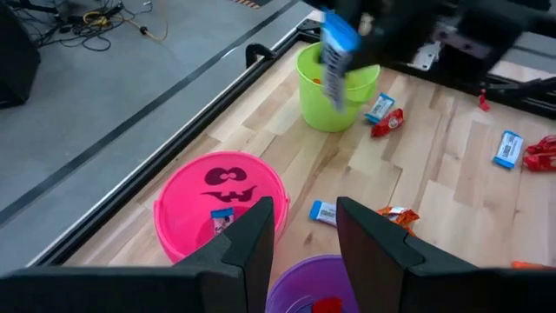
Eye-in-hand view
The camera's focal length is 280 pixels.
How far is the pink cup at 224,179 from the end of the gripper fingers?
A: 0.503 m
B: 0.300 m
B

With 0.1 m more along my pointing direction, would I still be short of the orange-wrapped candy at 400,214?
A: Yes
B: No
A

am i left of the purple cup at 315,281
A: Yes
B: No
A

Work out whether, in its camera frame, the gripper shifts up or down to point straight at the purple cup at 315,281.
A: up
B: down
B

Operator question: how far should I jog the arm left/right and up/down to center on the orange-wrapped candy at 400,214?
A: 0.162 m to the right / 0.157 m up
B: 0.162 m to the left / 0.157 m down
C: 0.162 m to the right / 0.157 m down
D: 0.162 m to the left / 0.157 m up
C

How far should I advance the hand so its fingertips are level with the purple cup at 315,281?
A: 0.308 m
B: 0.146 m
B

